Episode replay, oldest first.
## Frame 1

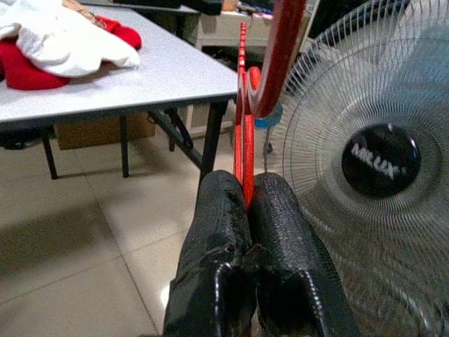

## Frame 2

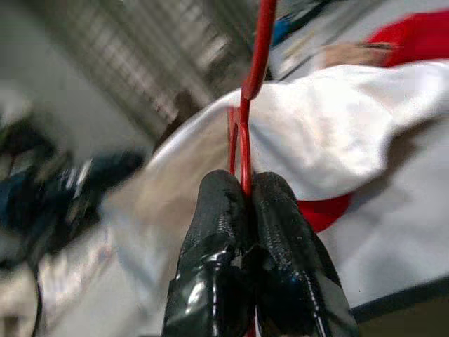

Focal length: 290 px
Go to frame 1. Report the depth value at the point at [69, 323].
0.820 meters
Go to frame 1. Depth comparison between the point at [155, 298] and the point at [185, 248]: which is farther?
The point at [155, 298]
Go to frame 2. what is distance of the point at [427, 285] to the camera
0.171 meters
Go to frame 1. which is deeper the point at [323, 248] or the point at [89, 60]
The point at [89, 60]
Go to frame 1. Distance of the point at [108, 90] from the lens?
0.462 meters
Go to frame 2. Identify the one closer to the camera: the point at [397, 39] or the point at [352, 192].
The point at [352, 192]
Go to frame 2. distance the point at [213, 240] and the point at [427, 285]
0.176 meters
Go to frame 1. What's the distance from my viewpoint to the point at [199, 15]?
1.136 meters
